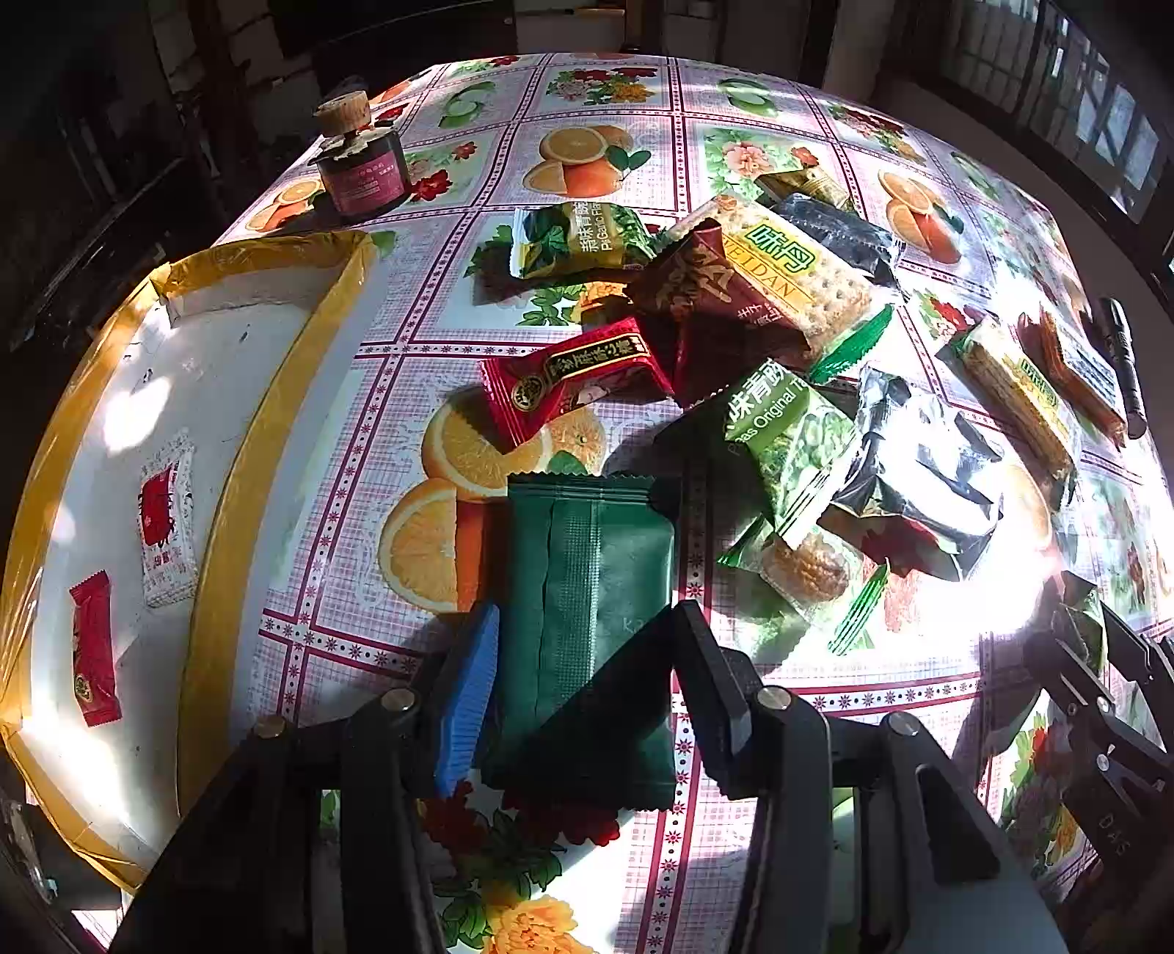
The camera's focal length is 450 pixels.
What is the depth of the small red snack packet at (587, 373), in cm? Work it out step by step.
Physical size ≈ 5.8 cm
Endpoints: (489, 406), (651, 352)
Size in pixels = √((651 - 489)² + (406 - 352)²) = 171 px
Depth = focal length · physical size / size in pixels = 450 · 5.8 / 171 = 15.3 cm
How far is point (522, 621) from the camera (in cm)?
11.7
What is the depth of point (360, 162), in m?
0.197
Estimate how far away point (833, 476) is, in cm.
12.0
